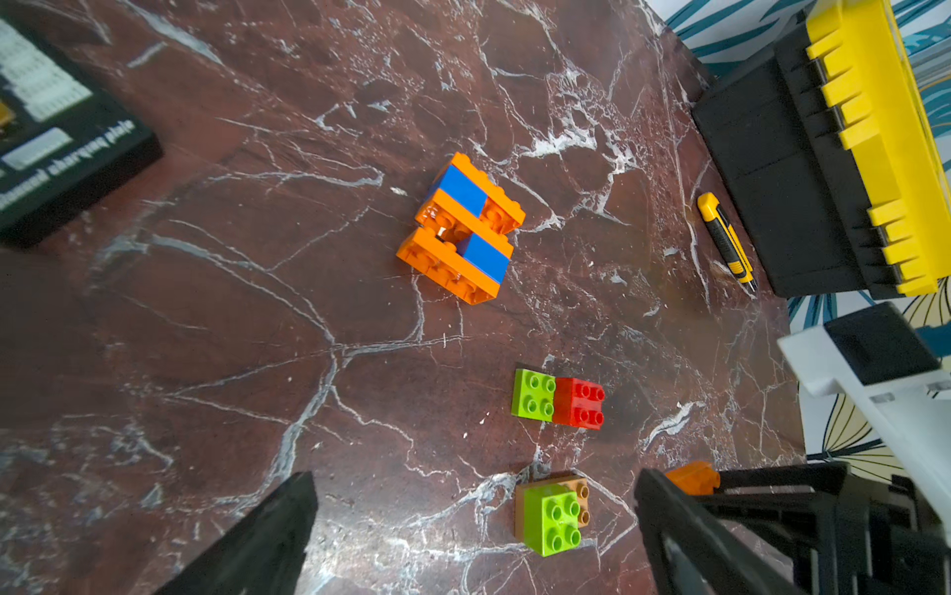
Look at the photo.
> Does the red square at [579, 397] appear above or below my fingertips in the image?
above
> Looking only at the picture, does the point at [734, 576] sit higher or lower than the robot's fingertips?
lower
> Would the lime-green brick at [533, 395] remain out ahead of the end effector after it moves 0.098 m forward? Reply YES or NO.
YES
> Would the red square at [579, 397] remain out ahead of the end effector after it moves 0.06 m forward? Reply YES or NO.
YES
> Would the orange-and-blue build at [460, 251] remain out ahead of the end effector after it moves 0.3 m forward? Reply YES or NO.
NO
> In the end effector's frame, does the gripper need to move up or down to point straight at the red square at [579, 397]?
down
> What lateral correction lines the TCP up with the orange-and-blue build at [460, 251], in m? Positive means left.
+0.008
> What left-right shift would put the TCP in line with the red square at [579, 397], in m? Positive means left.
-0.077
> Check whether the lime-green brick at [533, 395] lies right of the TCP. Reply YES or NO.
YES
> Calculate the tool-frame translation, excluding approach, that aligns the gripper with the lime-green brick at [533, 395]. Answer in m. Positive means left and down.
[-0.044, +0.084]
